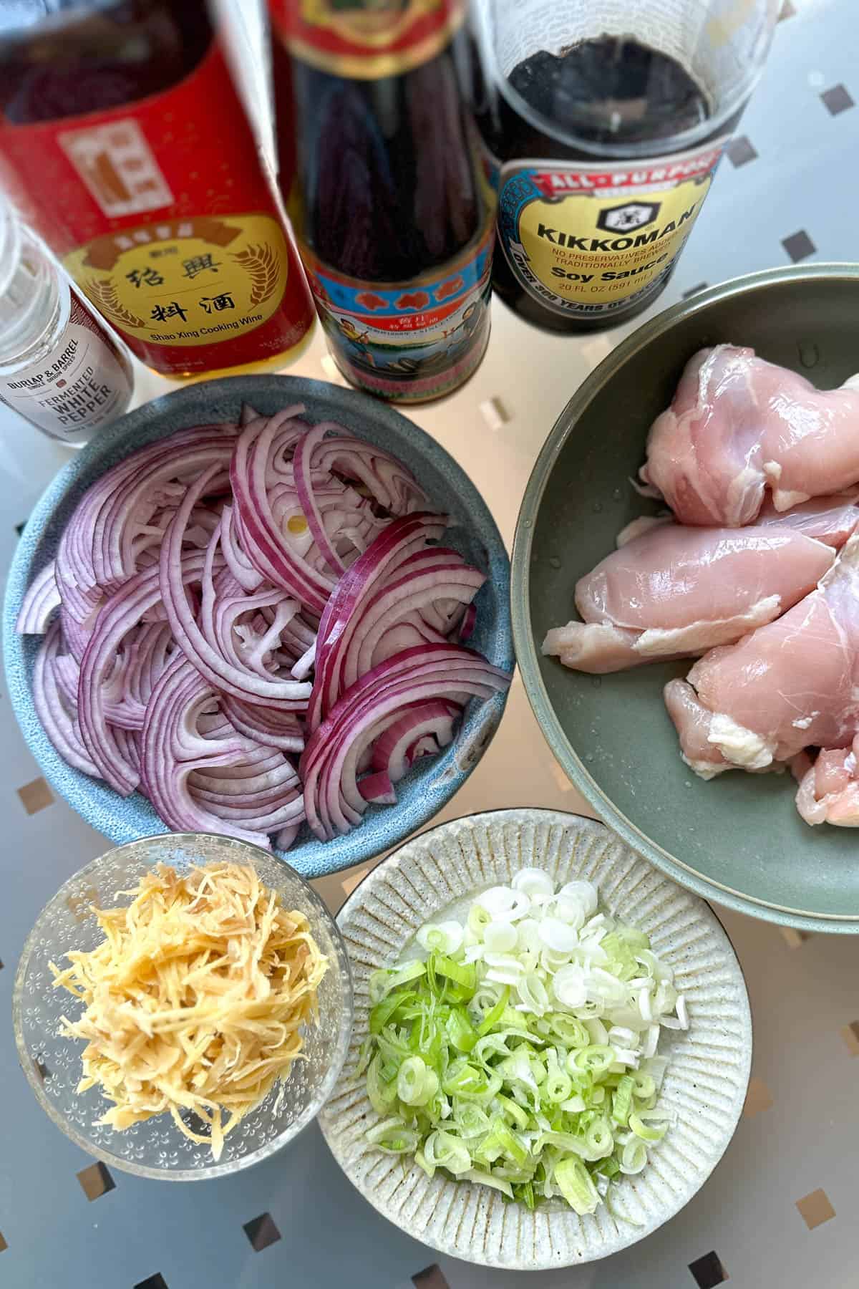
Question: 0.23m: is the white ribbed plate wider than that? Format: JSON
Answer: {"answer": false}

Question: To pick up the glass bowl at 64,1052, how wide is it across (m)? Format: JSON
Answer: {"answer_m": 0.104}

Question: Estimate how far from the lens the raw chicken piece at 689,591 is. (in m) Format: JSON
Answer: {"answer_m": 0.443}

